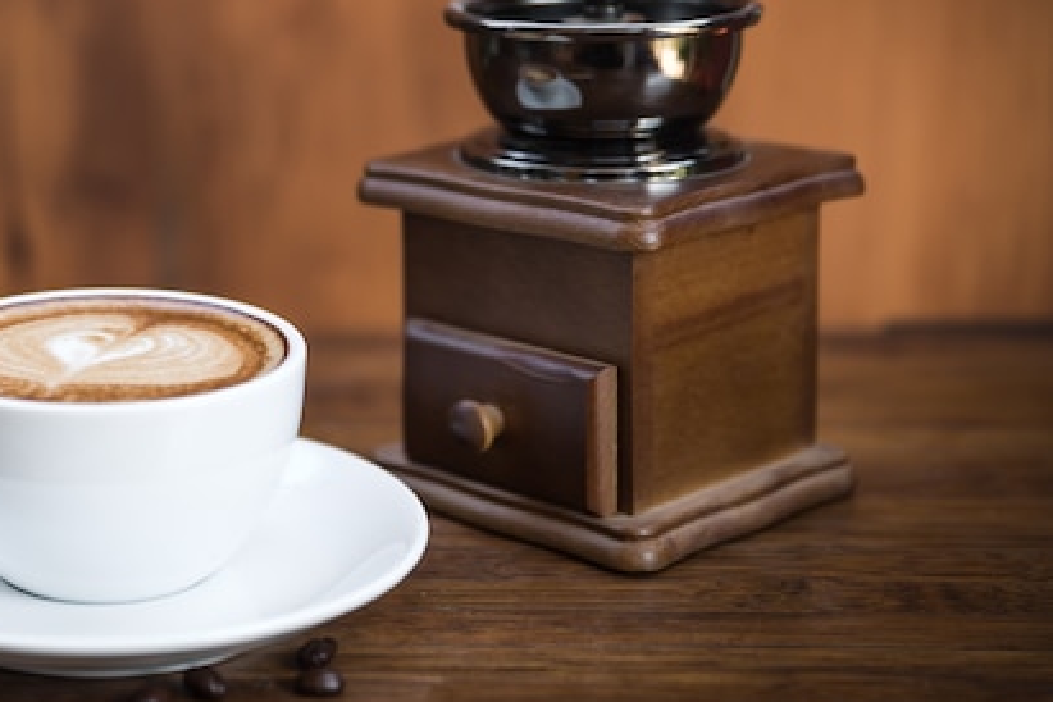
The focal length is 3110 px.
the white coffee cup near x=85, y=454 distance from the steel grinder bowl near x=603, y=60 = 172 millimetres
